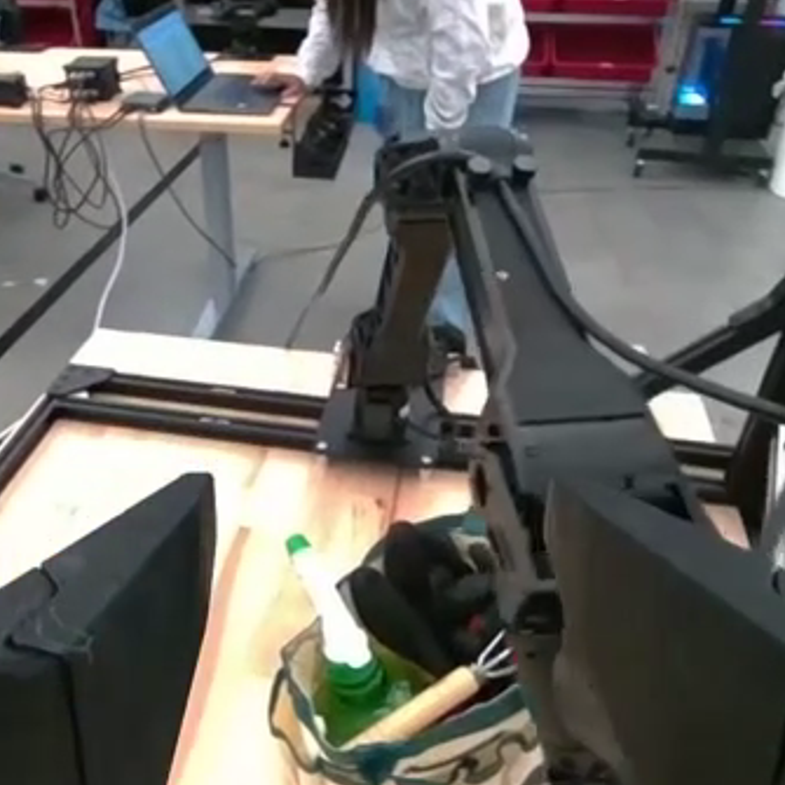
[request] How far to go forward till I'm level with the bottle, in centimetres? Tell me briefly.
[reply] The remaining forward travel before the fingers are even with the bottle is 27.2 centimeters.
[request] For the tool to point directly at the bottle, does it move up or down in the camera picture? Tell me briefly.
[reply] In image space, the end effector points at the bottle after moving down.
